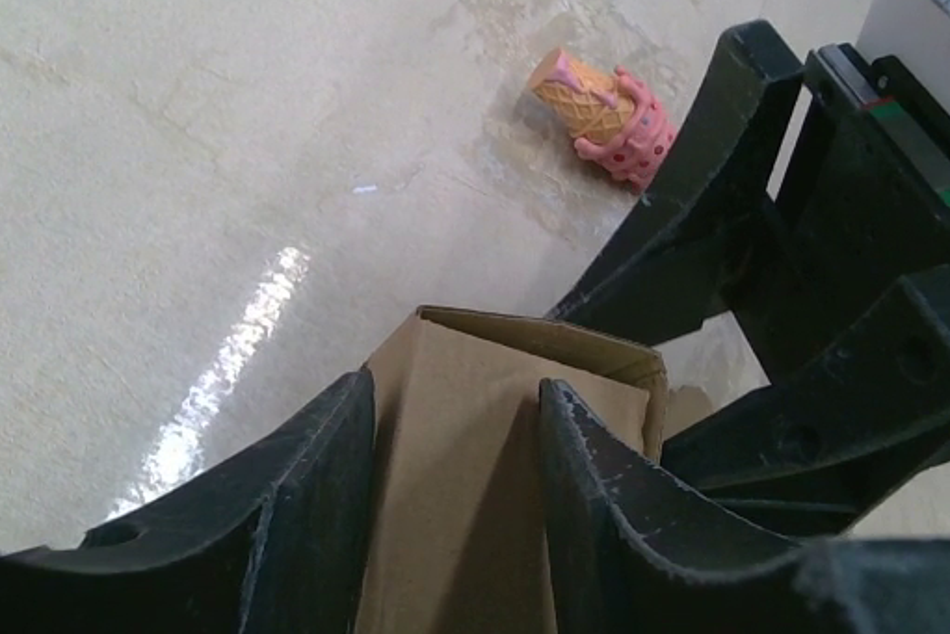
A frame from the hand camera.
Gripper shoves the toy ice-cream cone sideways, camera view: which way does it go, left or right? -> Right.
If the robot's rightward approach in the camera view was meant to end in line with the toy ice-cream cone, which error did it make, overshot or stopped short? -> Stopped short.
